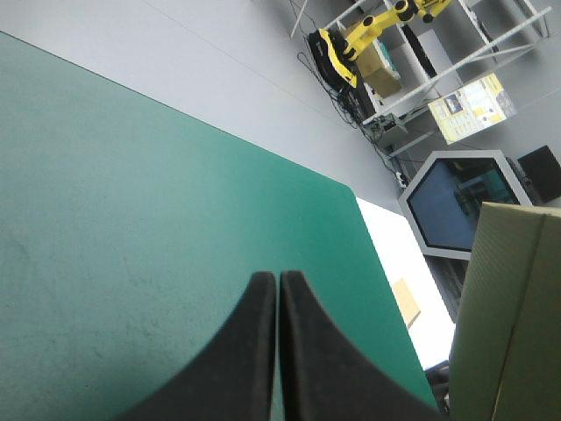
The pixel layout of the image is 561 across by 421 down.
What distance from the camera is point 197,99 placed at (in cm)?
217.4

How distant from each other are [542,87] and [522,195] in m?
1.037

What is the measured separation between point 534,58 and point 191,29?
296.1cm

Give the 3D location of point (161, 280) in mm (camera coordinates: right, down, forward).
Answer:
(-124, 98, 468)

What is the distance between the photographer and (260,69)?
2940 mm

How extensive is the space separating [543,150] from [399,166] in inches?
47.13

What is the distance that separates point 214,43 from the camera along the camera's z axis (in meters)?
2.592

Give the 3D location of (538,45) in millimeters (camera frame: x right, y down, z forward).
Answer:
(2218, -1220, 3715)

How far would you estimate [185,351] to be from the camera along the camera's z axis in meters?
0.449

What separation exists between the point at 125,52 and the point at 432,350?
1694 millimetres

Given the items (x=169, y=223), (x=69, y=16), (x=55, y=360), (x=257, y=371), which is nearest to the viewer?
(x=257, y=371)

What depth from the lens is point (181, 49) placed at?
7.461 ft

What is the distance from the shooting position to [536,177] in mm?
3522

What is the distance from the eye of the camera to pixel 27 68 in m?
0.462

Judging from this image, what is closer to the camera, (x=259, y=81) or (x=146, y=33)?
(x=146, y=33)

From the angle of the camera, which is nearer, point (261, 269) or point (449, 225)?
point (261, 269)

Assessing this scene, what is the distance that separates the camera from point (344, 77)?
3.823 m

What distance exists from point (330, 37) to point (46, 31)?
2.776 m

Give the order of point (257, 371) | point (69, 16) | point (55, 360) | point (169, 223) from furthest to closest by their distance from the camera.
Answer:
point (69, 16) → point (169, 223) → point (55, 360) → point (257, 371)

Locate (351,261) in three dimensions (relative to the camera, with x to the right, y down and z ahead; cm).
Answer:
(14.6, 14.2, 84.2)

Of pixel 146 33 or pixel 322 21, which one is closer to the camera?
pixel 146 33

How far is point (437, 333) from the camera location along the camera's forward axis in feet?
5.221

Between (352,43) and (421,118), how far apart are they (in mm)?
975
